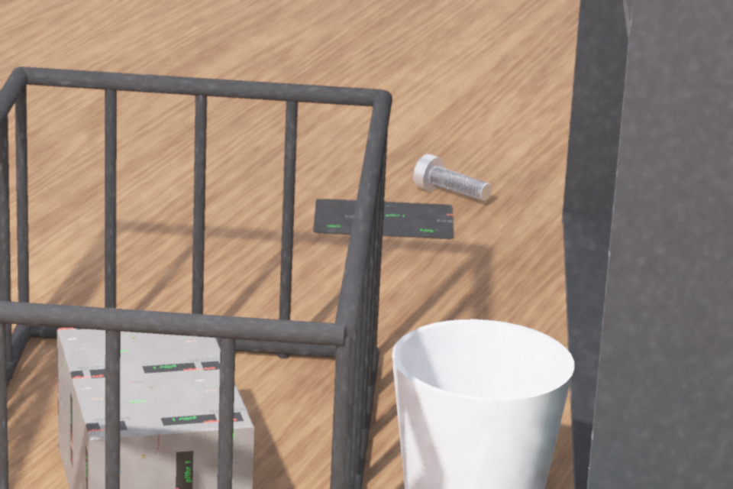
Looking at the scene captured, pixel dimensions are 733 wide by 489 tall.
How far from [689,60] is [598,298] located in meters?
0.404

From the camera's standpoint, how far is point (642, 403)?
1.022 metres

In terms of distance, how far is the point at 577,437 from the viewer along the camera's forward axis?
3.916ft

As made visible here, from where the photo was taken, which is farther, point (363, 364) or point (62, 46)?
point (62, 46)

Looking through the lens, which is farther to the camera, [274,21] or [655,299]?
[274,21]

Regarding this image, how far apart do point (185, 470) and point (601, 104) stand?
0.473 metres

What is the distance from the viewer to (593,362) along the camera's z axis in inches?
50.14

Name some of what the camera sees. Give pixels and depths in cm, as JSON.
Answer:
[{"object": "card", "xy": [394, 218], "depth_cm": 146.2}]

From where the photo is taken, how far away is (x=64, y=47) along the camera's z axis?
1.734 m

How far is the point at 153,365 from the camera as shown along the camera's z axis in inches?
43.88

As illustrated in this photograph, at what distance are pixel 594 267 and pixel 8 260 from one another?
1.196 feet

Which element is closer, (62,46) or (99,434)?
(99,434)

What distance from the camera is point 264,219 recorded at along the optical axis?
57.23 inches

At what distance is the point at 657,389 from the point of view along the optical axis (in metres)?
1.019

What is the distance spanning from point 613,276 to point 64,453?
305 millimetres

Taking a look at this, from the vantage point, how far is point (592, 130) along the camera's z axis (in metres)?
1.444

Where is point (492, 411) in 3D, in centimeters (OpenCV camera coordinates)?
(5.6, 7.4, 104.3)

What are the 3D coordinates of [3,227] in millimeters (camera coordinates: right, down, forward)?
(-185, -9, 1205)
